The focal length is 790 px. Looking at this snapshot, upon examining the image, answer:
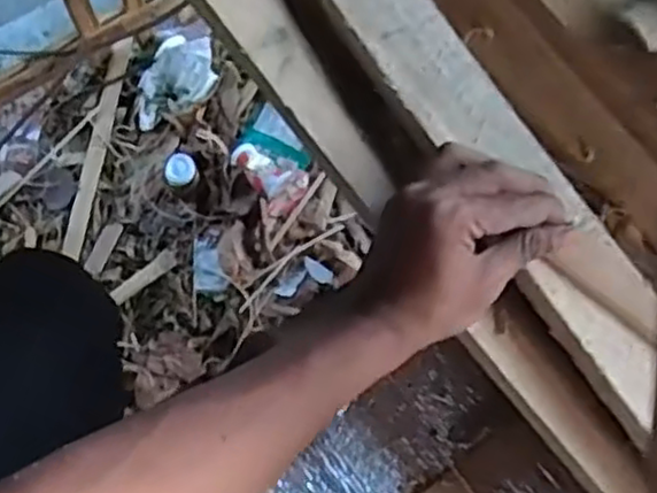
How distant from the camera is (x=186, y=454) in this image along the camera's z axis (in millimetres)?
325

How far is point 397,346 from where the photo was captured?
16.37 inches

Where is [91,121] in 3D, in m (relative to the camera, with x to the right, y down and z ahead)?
(-0.345, -0.180, 1.110)

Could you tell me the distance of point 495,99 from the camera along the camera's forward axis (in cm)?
48.1

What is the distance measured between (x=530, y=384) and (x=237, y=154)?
0.663 metres

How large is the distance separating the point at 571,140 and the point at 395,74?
4.54 inches

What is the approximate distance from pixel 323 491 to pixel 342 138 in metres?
0.229

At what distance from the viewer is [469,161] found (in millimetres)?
443

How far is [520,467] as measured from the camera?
0.531 metres

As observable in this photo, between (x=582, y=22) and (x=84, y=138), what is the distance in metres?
0.799

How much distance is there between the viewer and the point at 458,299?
42.0cm

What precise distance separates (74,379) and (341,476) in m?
0.221

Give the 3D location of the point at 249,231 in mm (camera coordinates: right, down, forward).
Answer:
(-108, -19, 1032)

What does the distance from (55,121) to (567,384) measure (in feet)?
2.896

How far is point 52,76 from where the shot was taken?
109.2 centimetres

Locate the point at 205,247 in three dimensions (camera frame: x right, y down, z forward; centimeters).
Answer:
(-16.9, 0.2, 103.9)

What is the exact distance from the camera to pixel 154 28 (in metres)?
1.186

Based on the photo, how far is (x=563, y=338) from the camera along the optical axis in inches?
18.18
